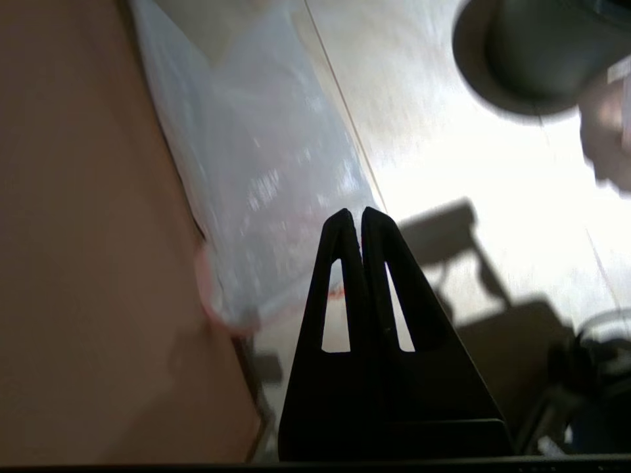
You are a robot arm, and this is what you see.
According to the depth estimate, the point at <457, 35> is 76 centimetres from the camera.
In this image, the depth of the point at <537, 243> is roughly 74 centimetres.
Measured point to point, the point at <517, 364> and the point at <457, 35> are 58 centimetres apart.
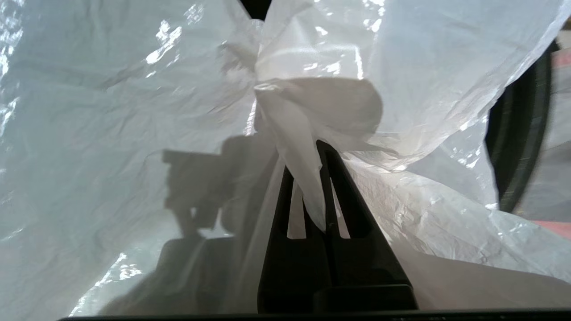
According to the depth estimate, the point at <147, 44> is 18 centimetres from the camera.
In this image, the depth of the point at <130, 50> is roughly 18 centimetres.
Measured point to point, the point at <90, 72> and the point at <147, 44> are 4 centimetres apart.
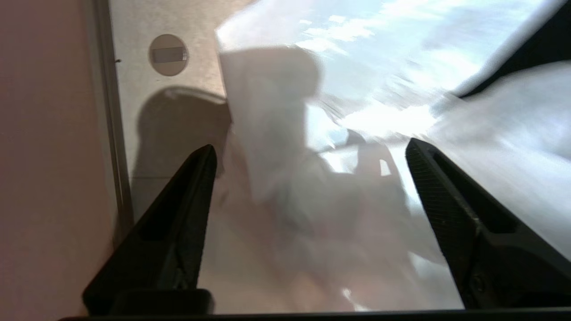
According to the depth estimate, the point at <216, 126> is 45 centimetres from the camera.
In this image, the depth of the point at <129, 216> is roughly 47 centimetres.
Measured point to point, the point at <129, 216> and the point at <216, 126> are 21 centimetres apart.
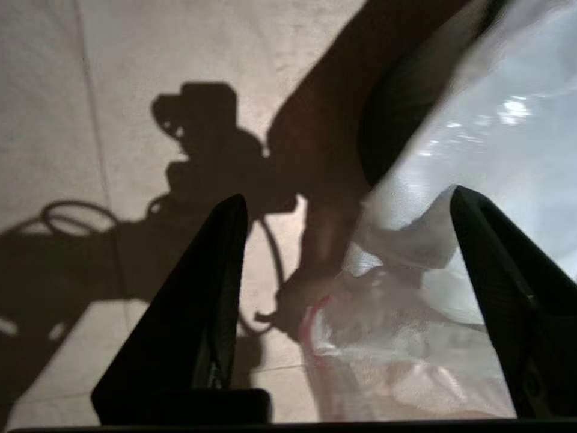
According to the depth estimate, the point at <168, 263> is 44 centimetres from the camera.
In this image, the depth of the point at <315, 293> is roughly 47 centimetres.
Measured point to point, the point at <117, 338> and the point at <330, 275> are 26 centimetres apart.
